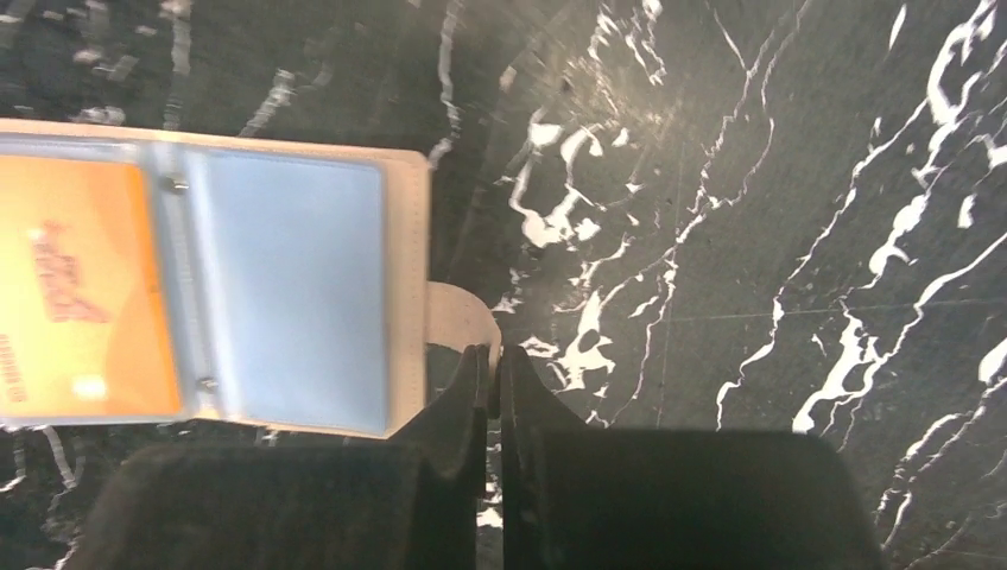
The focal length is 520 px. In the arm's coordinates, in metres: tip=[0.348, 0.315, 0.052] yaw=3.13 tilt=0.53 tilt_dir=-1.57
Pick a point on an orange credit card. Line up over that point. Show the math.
Orange credit card: at (86, 343)
Where the gripper would land: (480, 310)
Error right in the image: about -0.125 m
Error up in the image: about -0.003 m
Image right, in the arm's axes = (cos(yaw), sin(yaw)) = (cos(3.13), sin(3.13)) = (-1.000, 0.012)
Image up, in the arm's axes = (-sin(yaw), cos(yaw)) = (-0.012, -1.000)
Move = error right * image right + error up * image up = -0.125 * (-1.000, 0.012) + (-0.003) * (-0.012, -1.000) = (0.125, 0.002) m
Target = tip + move = (0.348, 0.315) + (0.125, 0.002) = (0.473, 0.317) m
Length of the move = sqrt(0.125^2 + 0.002^2) = 0.125 m
Lined up already (within 0.02 m)? 0.125 >= 0.02, so no
